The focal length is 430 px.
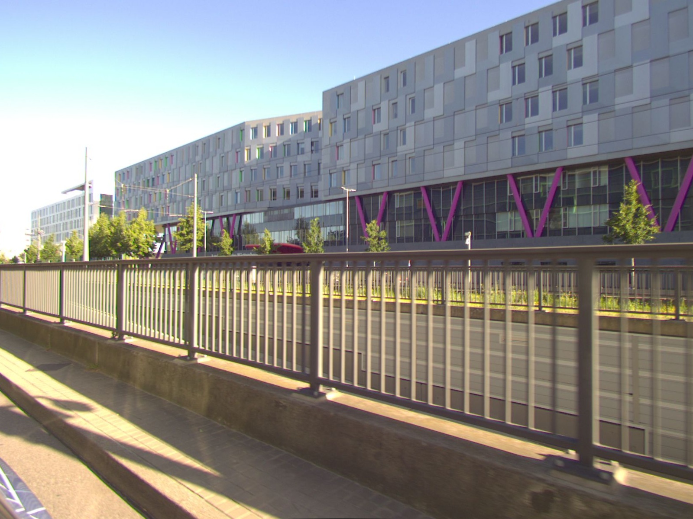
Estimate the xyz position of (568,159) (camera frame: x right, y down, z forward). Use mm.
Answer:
(21696, -9491, 42359)

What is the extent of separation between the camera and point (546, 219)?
44.6 metres

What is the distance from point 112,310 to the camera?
5680mm

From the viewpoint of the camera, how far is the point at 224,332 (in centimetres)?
1767

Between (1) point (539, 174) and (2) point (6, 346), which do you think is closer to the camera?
(2) point (6, 346)

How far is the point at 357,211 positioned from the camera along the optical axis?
60407mm

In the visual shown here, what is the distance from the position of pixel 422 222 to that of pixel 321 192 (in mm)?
17726

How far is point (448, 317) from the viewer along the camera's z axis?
11008 mm

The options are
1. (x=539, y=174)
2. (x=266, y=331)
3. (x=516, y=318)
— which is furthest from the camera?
(x=539, y=174)

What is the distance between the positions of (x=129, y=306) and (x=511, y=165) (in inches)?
1830

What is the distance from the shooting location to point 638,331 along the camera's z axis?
8308mm

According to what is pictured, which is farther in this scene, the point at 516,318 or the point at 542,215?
the point at 542,215

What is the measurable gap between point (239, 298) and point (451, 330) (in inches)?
367

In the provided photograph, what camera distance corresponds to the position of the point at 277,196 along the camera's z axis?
75.6 m

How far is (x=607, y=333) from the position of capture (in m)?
8.69

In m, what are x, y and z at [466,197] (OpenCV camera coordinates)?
(13.99, -7.02, 50.62)

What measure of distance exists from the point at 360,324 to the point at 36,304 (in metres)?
7.93

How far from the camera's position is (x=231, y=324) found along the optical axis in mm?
17368

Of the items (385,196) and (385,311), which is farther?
(385,196)

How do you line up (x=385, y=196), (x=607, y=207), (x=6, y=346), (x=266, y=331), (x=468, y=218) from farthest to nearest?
1. (x=385, y=196)
2. (x=468, y=218)
3. (x=607, y=207)
4. (x=266, y=331)
5. (x=6, y=346)

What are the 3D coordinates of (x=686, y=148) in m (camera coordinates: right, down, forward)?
(29.39, -9.29, 37.45)

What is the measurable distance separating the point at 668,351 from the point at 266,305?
38.2ft

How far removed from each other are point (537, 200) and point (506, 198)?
3.19 metres
